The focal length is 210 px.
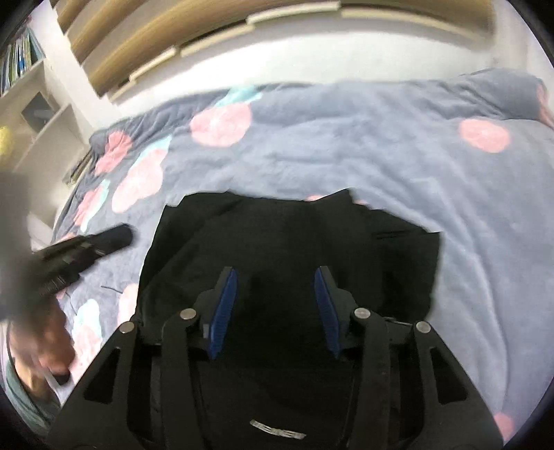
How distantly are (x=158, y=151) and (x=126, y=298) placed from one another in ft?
1.495

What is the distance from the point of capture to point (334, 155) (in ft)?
1.288

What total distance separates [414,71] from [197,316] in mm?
717

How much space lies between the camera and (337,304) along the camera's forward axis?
8.3 centimetres

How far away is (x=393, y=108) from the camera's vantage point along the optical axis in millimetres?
385

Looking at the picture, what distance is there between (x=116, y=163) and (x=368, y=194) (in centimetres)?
91.8

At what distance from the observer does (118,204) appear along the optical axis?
512mm

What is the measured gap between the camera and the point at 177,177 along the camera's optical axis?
0.487 meters

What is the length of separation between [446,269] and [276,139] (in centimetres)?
42.5

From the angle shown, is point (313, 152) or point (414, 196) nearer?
point (414, 196)

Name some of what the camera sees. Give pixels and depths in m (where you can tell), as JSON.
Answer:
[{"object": "black garment", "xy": [294, 235]}, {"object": "bedspread", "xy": [346, 145], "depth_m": 0.396}]

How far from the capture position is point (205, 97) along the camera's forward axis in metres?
0.595

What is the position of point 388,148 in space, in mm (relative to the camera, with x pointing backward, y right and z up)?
(-357, 226, 143)

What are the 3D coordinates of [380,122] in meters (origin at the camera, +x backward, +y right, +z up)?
(-0.389, 0.234, 0.218)

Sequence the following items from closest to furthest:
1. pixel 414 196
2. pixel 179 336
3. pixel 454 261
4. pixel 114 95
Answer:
pixel 179 336, pixel 454 261, pixel 414 196, pixel 114 95

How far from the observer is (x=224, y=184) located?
43.0 centimetres

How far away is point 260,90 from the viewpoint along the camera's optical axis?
1.811ft

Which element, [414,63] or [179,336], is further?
[414,63]
